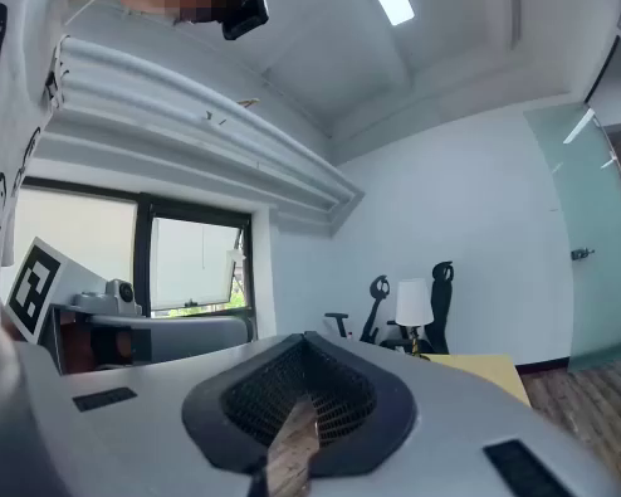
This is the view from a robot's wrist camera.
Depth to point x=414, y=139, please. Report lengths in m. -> 1.7
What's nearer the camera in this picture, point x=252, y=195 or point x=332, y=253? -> point x=252, y=195
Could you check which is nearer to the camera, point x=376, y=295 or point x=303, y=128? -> point x=376, y=295
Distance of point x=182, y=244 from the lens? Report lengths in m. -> 1.4
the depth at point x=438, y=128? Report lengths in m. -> 1.6
